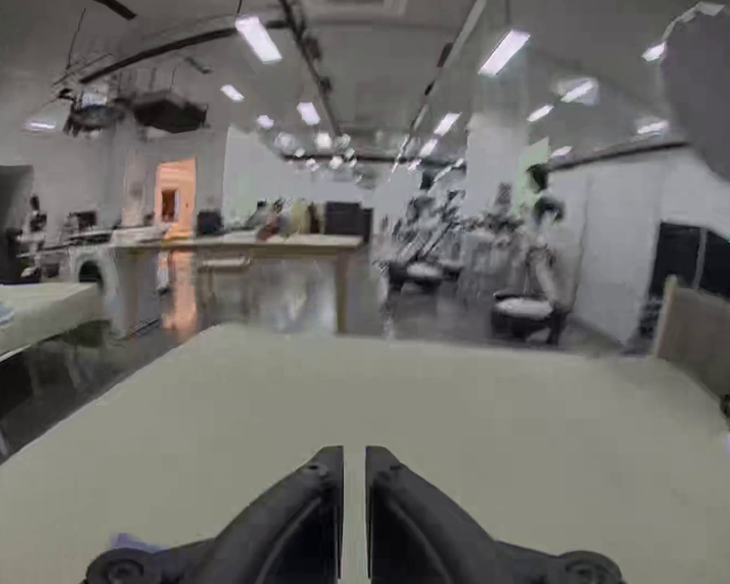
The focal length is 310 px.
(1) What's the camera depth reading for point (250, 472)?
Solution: I'd estimate 0.47 m.
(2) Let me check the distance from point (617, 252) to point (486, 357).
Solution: Looks like 2.57 m.
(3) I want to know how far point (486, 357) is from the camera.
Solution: 1.08 m.
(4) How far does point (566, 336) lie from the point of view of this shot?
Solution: 2.77 m from the camera.
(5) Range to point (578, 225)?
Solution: Roughly 3.04 m from the viewpoint.
